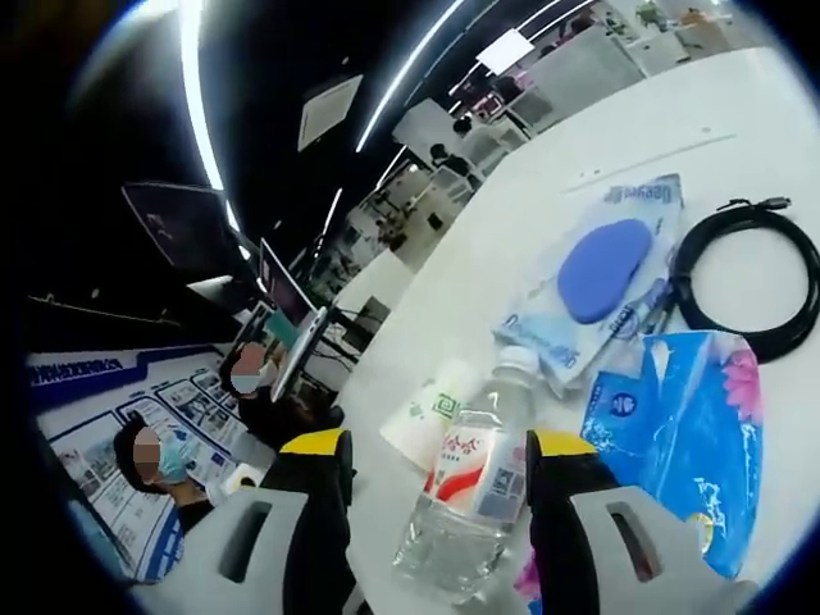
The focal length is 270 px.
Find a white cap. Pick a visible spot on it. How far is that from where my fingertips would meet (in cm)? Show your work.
Where the fingertips would meet: at (459, 422), depth ≈ 12.8 cm
White cap: at (522, 358), depth ≈ 18.1 cm
Forward = object depth - fingertip depth = 18.1 - 12.8 = 5.3 cm
Right of the fingertips ≈ 4.8 cm
Down from the fingertips ≈ -2.3 cm
Straight-line distance = sqrt(forward^2 + right^2 + down^2) = sqrt(5.3^2 + 4.8^2 + (-2.3)^2) = 7.5 cm
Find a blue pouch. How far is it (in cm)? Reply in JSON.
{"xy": [650, 423], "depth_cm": 8.4}
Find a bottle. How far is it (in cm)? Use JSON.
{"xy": [468, 506], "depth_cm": 11.4}
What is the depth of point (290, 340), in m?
1.325
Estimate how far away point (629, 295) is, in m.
0.161
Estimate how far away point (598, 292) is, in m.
0.184
